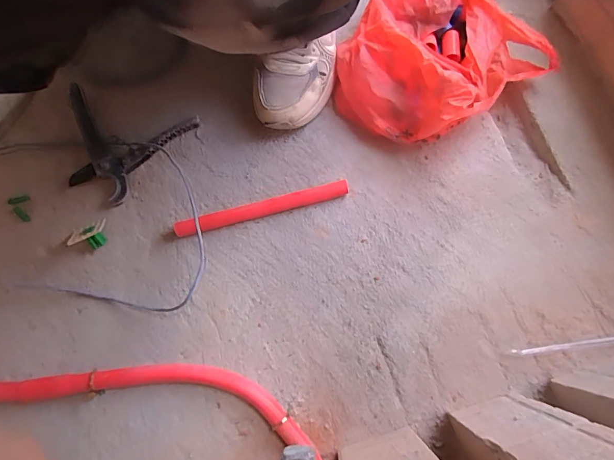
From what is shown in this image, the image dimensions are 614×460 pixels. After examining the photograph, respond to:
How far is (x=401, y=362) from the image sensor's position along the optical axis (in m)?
0.476

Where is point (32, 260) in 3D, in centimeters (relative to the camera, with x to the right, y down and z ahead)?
(-35.7, 3.8, 51.6)

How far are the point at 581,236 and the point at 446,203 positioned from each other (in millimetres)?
187

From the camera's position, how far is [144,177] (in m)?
0.534

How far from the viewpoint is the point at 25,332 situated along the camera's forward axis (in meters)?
0.497

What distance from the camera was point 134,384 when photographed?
1.558ft

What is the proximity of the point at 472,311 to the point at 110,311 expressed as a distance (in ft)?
1.510

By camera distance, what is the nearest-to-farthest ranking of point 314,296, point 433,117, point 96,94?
point 433,117
point 314,296
point 96,94

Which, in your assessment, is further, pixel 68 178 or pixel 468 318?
pixel 68 178

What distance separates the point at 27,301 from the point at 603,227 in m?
0.767

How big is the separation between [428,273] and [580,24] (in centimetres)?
44.9

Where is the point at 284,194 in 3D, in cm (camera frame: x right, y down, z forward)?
(-3.1, -5.0, 52.2)

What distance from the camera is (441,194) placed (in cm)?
51.7

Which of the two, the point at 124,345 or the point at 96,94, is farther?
the point at 96,94

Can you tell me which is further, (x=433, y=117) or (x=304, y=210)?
(x=304, y=210)

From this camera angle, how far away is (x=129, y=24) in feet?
1.918

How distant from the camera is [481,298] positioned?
1.605 ft

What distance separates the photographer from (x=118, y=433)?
18.53 inches

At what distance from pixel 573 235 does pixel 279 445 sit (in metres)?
0.466

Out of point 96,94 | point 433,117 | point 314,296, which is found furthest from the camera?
point 96,94

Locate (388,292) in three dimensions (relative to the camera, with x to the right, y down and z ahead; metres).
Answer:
(0.107, 0.080, 0.494)

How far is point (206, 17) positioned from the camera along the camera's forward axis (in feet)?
0.547

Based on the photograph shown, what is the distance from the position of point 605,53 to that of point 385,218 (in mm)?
403
